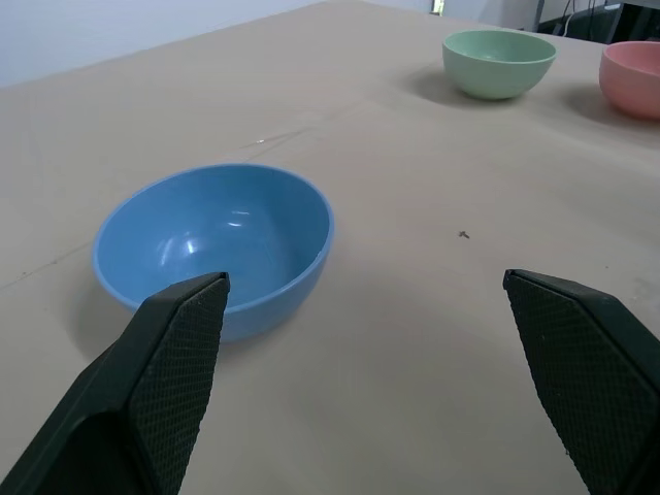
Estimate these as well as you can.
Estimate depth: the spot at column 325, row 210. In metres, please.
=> 0.241 metres.
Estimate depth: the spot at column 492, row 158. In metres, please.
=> 0.377 metres.
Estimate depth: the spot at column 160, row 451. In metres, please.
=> 0.064 metres.
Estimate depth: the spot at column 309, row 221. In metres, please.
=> 0.256 metres.
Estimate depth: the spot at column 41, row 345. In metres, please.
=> 0.226 metres.
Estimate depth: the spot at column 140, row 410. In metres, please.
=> 0.059 metres.
